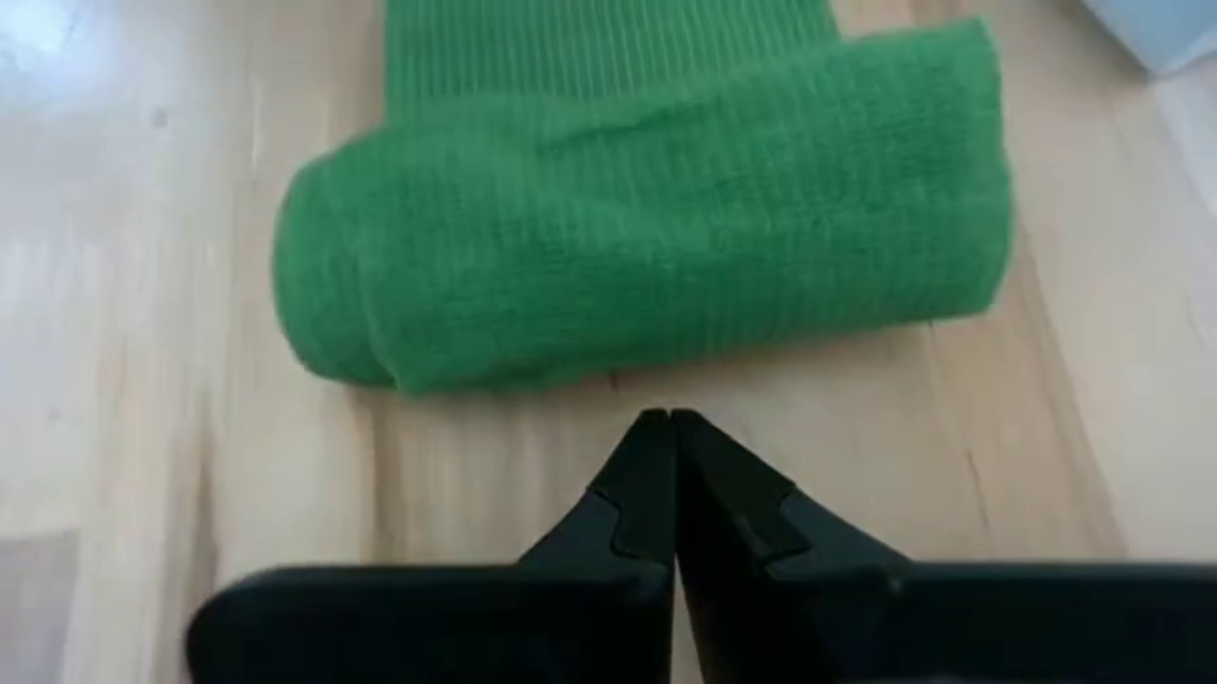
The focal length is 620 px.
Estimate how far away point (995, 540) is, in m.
0.104
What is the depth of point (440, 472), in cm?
11.0
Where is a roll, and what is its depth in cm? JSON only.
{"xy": [645, 227], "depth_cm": 9.2}
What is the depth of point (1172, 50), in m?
0.121
